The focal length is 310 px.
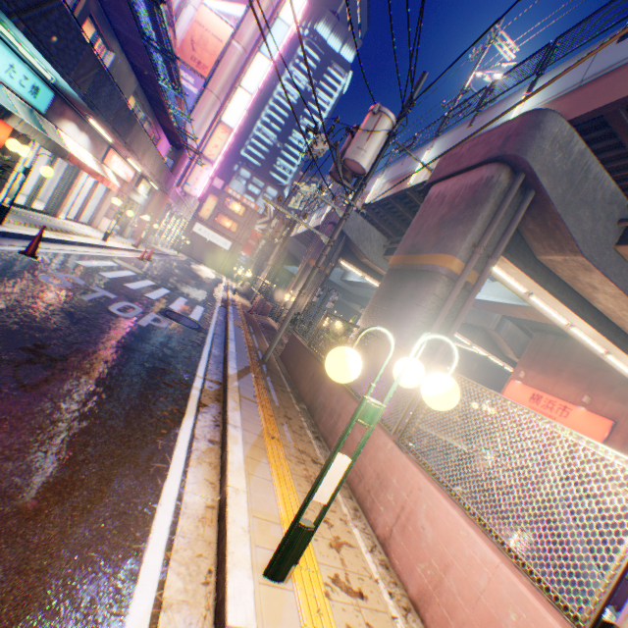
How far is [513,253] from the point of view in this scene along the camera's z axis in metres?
9.78

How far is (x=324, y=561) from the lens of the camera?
3.06 metres

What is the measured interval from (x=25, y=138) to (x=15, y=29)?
460 cm

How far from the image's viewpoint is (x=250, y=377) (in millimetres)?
7340

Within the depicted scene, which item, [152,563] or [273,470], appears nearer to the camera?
[152,563]

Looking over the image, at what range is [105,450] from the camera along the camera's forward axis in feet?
10.5

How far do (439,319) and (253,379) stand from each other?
4896 mm

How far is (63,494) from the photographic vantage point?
2.55 meters

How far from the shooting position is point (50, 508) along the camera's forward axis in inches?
94.0

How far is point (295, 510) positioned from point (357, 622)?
116 cm

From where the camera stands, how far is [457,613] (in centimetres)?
272

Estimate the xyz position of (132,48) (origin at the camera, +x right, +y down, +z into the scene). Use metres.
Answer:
(-6.74, -9.88, 11.69)

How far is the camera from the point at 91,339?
5.39m

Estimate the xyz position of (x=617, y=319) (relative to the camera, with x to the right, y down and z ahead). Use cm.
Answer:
(1058, 19, 1094)

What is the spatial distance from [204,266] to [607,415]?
153 feet

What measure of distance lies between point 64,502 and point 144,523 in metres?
0.64

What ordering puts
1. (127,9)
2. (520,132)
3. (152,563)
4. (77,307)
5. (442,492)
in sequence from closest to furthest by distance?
(152,563), (442,492), (77,307), (520,132), (127,9)

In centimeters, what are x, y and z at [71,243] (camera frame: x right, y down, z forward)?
(-886, -256, 1145)

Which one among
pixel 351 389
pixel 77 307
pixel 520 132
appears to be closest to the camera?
pixel 351 389

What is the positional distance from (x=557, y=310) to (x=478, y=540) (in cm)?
1134

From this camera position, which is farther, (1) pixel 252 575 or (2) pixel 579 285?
(2) pixel 579 285

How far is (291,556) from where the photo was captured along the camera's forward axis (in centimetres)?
256
